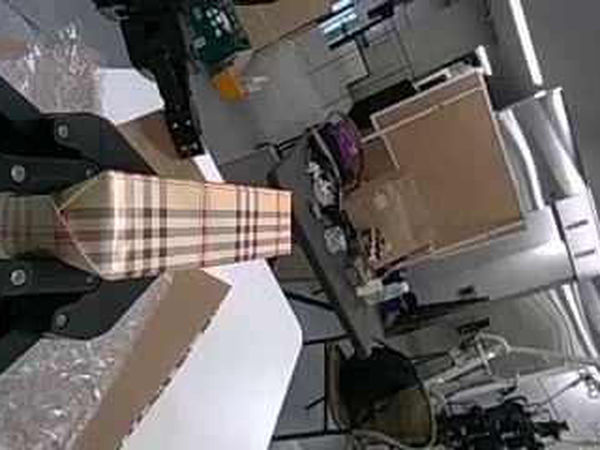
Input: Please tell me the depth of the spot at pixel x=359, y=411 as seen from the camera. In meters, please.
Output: 1.982m
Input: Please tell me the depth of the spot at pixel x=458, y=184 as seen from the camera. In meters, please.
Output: 3.333m
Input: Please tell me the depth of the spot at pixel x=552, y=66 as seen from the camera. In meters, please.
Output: 4.041m
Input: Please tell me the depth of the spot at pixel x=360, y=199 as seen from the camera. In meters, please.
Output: 1.829m
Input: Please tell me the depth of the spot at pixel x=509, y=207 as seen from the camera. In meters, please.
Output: 3.351m
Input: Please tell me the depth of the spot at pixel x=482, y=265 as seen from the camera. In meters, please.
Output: 5.270m
